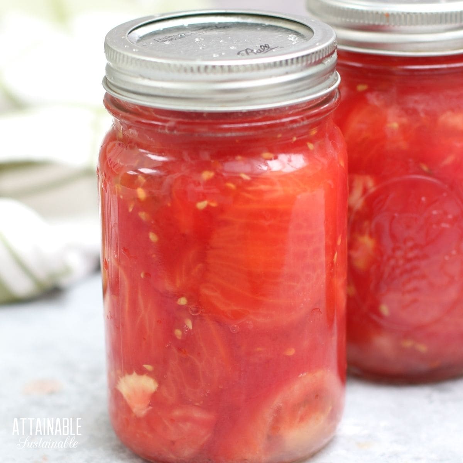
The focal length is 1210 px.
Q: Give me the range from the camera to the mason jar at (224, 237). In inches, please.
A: approximately 17.4 in
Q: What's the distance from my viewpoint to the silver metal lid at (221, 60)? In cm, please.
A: approximately 42.6 cm
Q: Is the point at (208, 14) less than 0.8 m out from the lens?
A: yes
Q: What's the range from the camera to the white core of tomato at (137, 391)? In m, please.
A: approximately 0.477 m
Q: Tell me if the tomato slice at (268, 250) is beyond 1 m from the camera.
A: no
